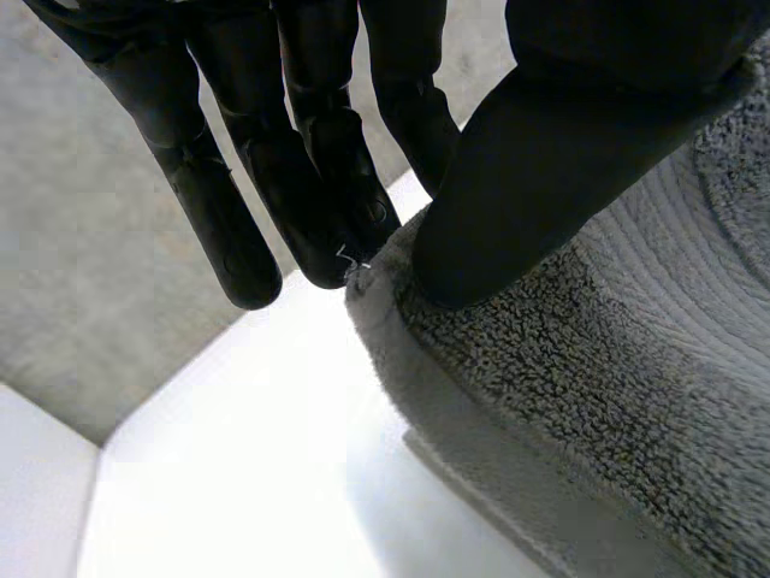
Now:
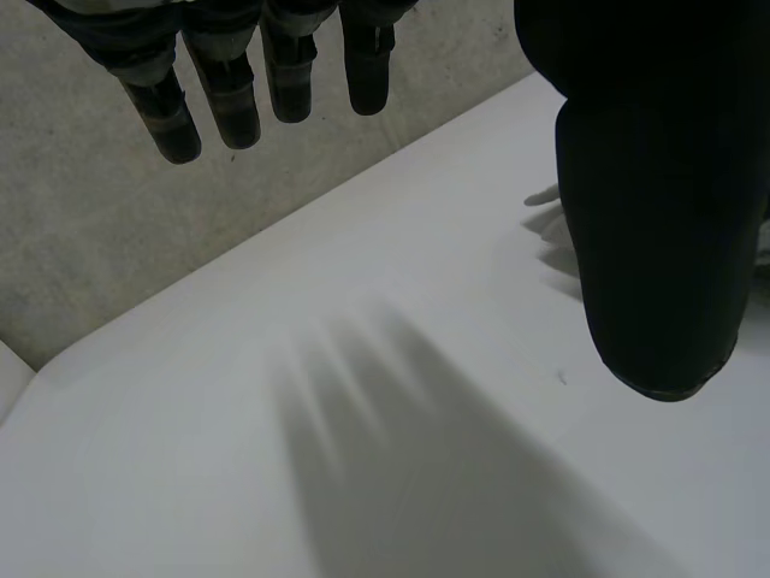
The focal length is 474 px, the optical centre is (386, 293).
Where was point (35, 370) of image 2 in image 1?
[99, 444]
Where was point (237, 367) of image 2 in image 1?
[307, 417]
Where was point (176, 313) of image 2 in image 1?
[225, 373]
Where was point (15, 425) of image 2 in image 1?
[104, 500]
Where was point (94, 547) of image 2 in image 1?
out of view
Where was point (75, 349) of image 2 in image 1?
[133, 421]
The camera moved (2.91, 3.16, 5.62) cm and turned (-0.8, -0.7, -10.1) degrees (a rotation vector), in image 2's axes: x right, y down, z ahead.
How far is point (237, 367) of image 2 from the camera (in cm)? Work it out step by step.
In image 1: (307, 417)
Lens distortion: small
Corrected for the turn = (307, 417) rotated by (0.8, 0.7, 10.1) degrees = (293, 395)
Parallax in x = 293 - 237 = 56 px
Pixels from centre = 293 - 386 = -93 px
Depth = (focal length * move right - pixels from centre * move ahead) / parallax = (474 * 2.91 - (-93) * 5.62) / 56 = (1379.34 - (-522.66)) / 56 = 1902 / 56 = 34.0 cm
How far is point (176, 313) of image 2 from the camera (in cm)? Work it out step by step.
In image 1: (225, 373)
Lens distortion: small
Corrected for the turn = (225, 373) rotated by (0.8, 0.7, 10.1) degrees = (221, 337)
Parallax in x = 221 - 176 = 45 px
Pixels from centre = 221 - 386 = -165 px
Depth = (focal length * move right - pixels from centre * move ahead) / parallax = (474 * 2.91 - (-165) * 5.62) / 45 = (1379.34 - (-927.3)) / 45 = 2306.64 / 45 = 51.3 cm
